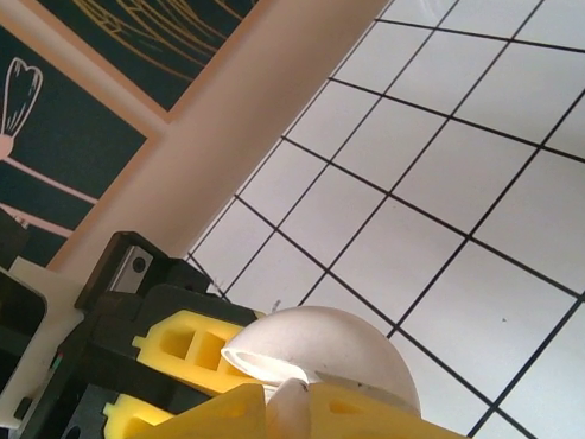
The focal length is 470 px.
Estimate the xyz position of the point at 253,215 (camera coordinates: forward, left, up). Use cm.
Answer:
(59.0, 4.9, 0.5)

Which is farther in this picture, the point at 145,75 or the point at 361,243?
the point at 145,75

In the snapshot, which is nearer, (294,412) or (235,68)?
(294,412)

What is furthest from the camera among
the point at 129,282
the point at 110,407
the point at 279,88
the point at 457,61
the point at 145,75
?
the point at 279,88

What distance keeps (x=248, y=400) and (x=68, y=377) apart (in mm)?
89

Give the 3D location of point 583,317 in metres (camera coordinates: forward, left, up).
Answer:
(0.332, -0.205, -0.069)

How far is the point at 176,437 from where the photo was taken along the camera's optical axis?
0.068m

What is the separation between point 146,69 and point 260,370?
544 millimetres

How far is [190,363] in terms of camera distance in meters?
0.135

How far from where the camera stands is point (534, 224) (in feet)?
1.258

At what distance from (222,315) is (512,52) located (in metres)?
0.462

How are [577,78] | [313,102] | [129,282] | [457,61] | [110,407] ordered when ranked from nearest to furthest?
1. [110,407]
2. [129,282]
3. [577,78]
4. [457,61]
5. [313,102]

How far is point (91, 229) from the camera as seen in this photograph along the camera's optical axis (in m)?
0.616

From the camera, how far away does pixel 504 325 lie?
35.8cm

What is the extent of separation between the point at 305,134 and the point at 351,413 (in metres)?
0.548

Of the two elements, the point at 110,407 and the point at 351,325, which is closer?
the point at 351,325

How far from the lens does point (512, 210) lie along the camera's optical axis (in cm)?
40.0

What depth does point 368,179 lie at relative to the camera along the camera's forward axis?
0.509m

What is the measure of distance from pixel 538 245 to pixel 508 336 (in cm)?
7.8

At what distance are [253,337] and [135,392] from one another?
56mm

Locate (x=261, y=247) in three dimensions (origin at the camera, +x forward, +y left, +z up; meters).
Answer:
(0.554, 0.037, -0.033)

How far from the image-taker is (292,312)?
105 millimetres

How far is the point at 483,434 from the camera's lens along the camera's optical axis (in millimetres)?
330
